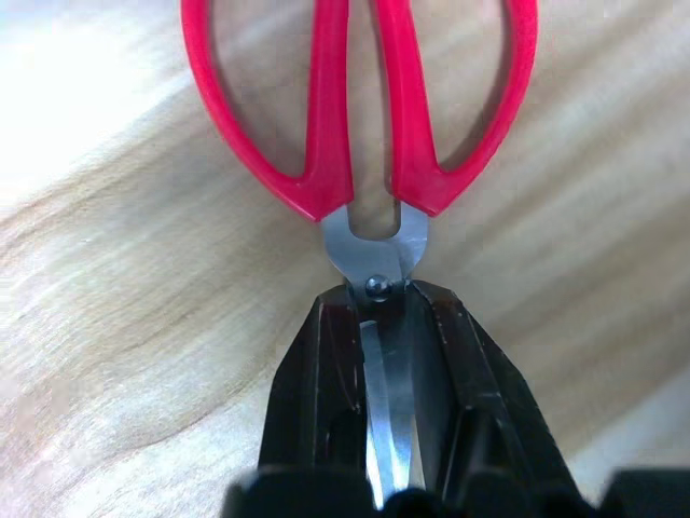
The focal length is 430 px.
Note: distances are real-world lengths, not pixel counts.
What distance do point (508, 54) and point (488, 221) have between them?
43mm

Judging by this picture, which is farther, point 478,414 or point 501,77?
point 501,77

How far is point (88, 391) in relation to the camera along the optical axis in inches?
4.21

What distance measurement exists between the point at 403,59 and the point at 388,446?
92mm

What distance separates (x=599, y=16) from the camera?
0.111 metres

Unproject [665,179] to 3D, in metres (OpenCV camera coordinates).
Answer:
(0.087, -0.022, 0.113)

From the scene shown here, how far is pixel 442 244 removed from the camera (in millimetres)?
109

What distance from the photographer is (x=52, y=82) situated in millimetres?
105

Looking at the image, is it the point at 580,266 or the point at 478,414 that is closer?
the point at 478,414

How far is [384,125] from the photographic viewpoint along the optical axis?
0.349 feet

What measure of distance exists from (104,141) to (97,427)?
7.2 cm

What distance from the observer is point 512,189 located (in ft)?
0.362

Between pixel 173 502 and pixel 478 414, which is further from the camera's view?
pixel 173 502

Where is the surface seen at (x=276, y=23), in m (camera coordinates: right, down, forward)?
(-0.017, -0.060, 0.106)

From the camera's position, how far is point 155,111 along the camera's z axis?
0.348 ft

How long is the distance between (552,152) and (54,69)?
128 millimetres

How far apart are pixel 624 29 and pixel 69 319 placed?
0.163 meters

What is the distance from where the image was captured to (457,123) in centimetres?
10.8

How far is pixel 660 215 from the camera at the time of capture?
0.372 feet

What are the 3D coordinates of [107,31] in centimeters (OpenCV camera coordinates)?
(-5.9, -5.7, 10.5)

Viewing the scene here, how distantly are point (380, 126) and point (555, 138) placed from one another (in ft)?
0.153
